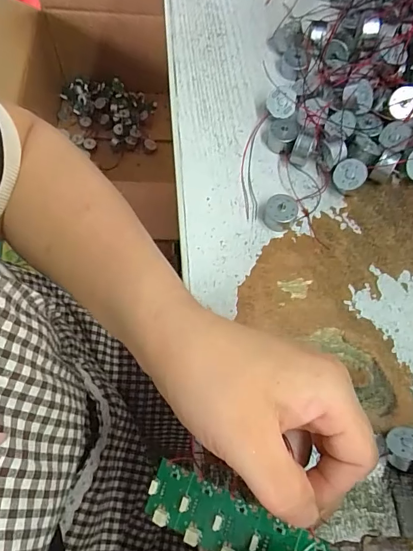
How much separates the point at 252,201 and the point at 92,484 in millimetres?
267

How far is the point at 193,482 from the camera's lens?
19.7 centimetres

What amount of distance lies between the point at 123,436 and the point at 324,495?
26.3 centimetres

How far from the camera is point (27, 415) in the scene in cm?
21.5

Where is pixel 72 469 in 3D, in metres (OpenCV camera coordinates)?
(-0.084, 0.123, 0.241)

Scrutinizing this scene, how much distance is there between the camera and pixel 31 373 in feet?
0.705

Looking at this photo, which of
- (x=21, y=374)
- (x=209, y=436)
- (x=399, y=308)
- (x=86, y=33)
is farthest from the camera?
(x=86, y=33)

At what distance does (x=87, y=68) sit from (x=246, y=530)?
862 millimetres

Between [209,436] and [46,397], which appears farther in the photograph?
[46,397]

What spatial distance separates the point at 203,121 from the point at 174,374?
0.248 metres

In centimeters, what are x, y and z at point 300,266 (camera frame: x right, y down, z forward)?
(6.8, -0.5, 29.4)

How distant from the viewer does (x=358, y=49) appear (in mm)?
354

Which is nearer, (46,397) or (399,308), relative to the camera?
(46,397)

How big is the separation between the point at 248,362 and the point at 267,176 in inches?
7.87

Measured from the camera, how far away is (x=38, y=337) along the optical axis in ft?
0.737

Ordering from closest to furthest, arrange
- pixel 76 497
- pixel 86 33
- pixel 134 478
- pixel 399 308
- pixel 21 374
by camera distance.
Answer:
1. pixel 21 374
2. pixel 399 308
3. pixel 76 497
4. pixel 134 478
5. pixel 86 33

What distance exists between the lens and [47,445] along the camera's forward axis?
8.89 inches

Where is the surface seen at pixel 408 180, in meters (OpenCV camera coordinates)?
(0.157, -0.072, 0.323)

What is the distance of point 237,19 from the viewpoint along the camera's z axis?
1.301ft

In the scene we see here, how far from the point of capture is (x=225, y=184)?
0.321 m

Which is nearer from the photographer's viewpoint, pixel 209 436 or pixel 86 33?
pixel 209 436

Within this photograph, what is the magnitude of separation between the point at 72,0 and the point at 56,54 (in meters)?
0.101

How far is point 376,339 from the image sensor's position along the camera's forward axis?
0.272 meters
